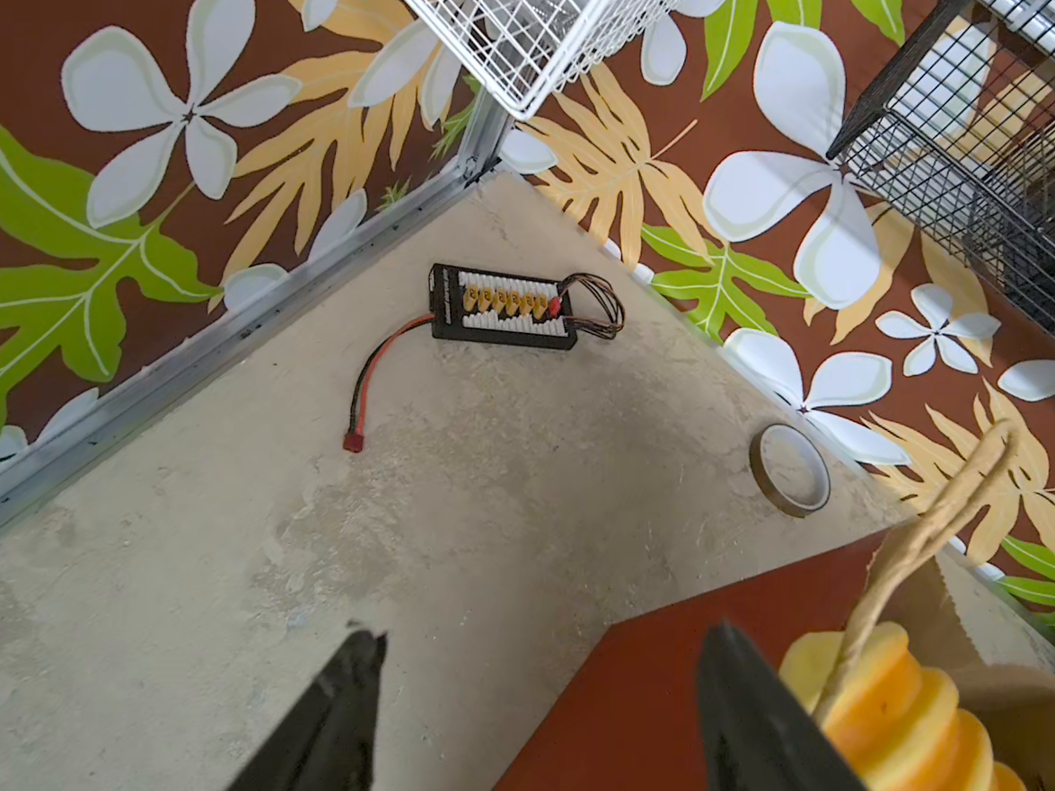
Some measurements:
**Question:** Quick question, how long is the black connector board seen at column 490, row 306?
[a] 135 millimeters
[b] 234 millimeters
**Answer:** a

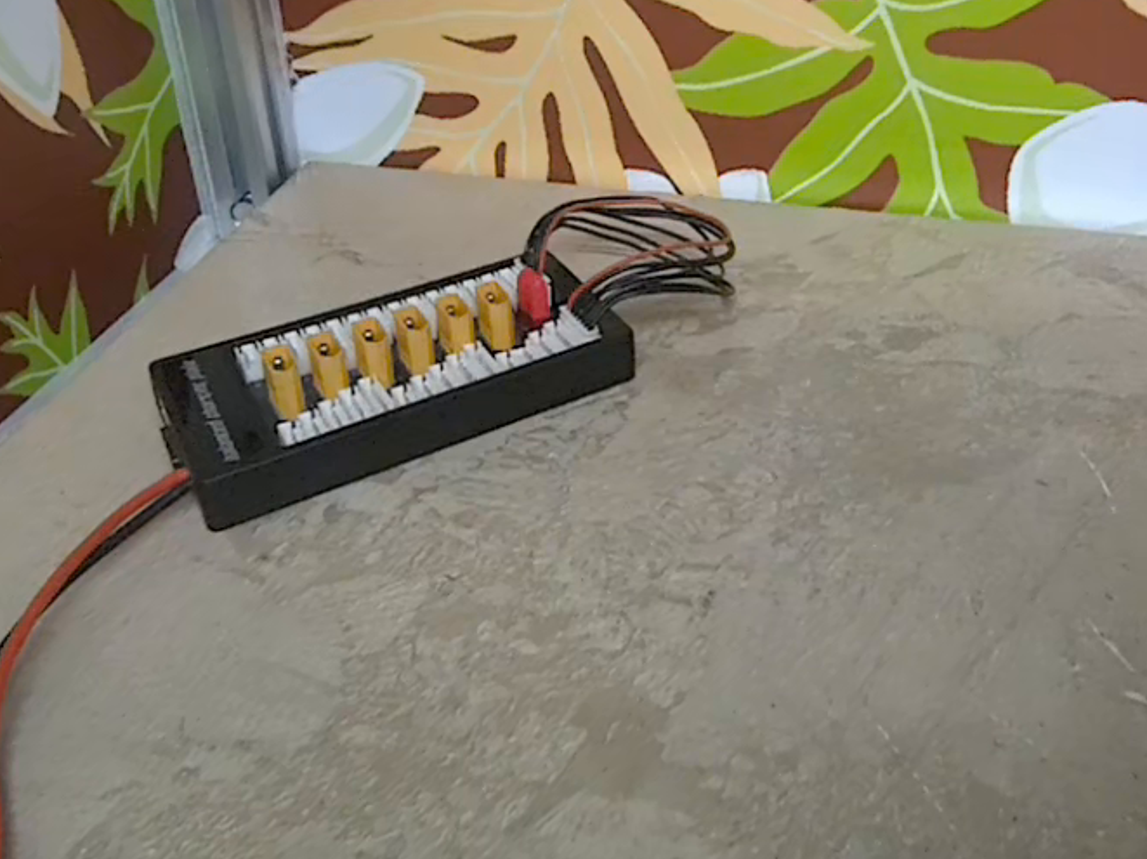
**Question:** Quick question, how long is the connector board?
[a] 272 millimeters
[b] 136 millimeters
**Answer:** b

